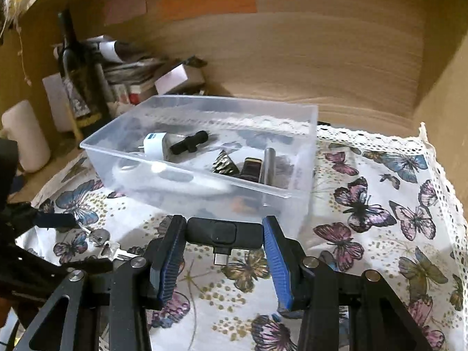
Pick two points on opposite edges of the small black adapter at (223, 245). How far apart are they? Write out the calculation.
Actual size: about 2.5 cm
Endpoints: (222, 265), (226, 220)
Apparent size = sqrt((226 - 222)^2 + (265 - 220)^2) = 45 px
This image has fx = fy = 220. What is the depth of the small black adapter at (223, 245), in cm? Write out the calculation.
Depth = focal length * actual size / apparent size = 220 * 2.5 / 45 = 12.2 cm
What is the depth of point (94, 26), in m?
0.41
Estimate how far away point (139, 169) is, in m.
0.20
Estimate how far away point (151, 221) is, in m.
0.22
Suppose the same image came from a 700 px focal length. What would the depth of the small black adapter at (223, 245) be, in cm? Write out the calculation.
Depth = focal length * actual size / apparent size = 700 * 2.5 / 45 = 38.9 cm
